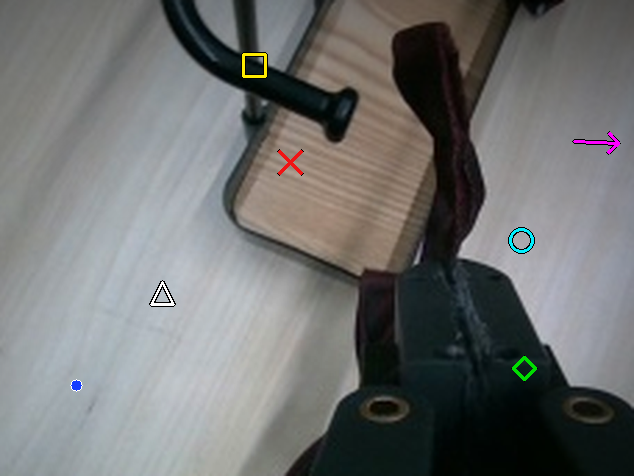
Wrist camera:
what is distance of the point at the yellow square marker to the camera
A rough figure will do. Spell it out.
fourteen centimetres
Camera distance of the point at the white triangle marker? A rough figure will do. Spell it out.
thirty-two centimetres
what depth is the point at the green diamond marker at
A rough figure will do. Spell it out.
eight centimetres
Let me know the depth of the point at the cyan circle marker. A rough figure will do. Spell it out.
thirty-three centimetres
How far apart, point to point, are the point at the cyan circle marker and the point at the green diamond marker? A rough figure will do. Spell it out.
twenty-seven centimetres
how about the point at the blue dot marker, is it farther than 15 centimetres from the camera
yep
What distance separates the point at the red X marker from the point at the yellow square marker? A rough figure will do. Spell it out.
eighteen centimetres
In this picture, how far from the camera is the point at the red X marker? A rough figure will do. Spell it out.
thirty-three centimetres
